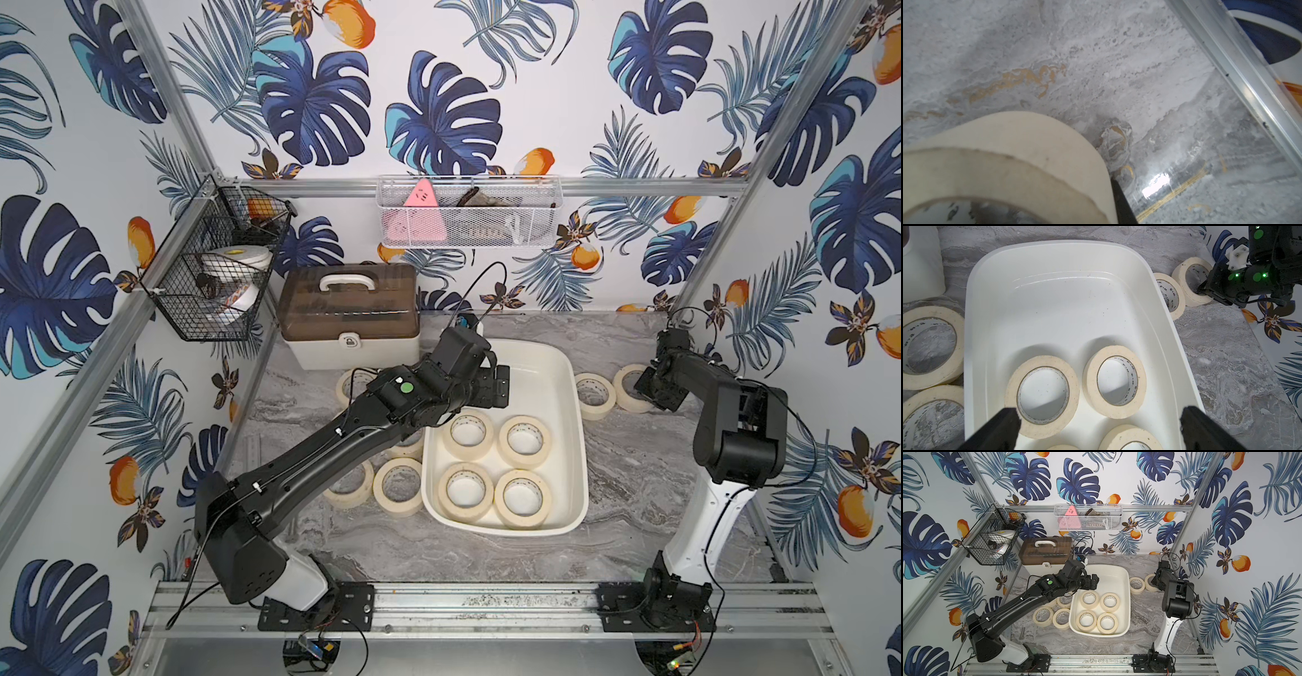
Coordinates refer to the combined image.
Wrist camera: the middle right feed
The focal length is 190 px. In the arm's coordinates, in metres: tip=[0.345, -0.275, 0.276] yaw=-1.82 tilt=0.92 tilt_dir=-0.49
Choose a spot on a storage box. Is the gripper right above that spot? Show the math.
Storage box: pixel (1068, 295)
Going straight down, the gripper lands at: (1056, 406)
Offset right in the picture: about 0.008 m
Offset up in the picture: about 0.202 m
Picture right, in the arm's axes = (cos(yaw), sin(yaw)) = (cos(-1.82), sin(-1.82)) = (-0.247, -0.969)
Picture up, in the arm's axes = (-sin(yaw), cos(yaw)) = (0.969, -0.247)
Move = offset right * picture right + offset up * picture up = 0.008 * (-0.247, -0.969) + 0.202 * (0.969, -0.247) = (0.194, -0.058) m
Goal = tip + move = (0.345, -0.275) + (0.194, -0.058) = (0.539, -0.333) m
Length of the move = sqrt(0.194^2 + (-0.058)^2) = 0.202 m
Lined up (within 0.02 m)? 0.202 >= 0.02, so no
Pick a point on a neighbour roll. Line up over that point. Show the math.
Neighbour roll: pixel (1180, 302)
Going straight down, the gripper lands at: (1056, 406)
Offset right in the picture: about 0.266 m
Offset up in the picture: about 0.205 m
Picture right, in the arm's axes = (cos(yaw), sin(yaw)) = (cos(-1.82), sin(-1.82)) = (-0.247, -0.969)
Picture up, in the arm's axes = (-sin(yaw), cos(yaw)) = (0.969, -0.247)
Move = offset right * picture right + offset up * picture up = 0.266 * (-0.247, -0.969) + 0.205 * (0.969, -0.247) = (0.133, -0.308) m
Goal = tip + move = (0.345, -0.275) + (0.133, -0.308) = (0.478, -0.583) m
Length of the move = sqrt(0.133^2 + (-0.308)^2) = 0.335 m
Lined up before the move (within 0.02 m)? 0.335 >= 0.02, so no
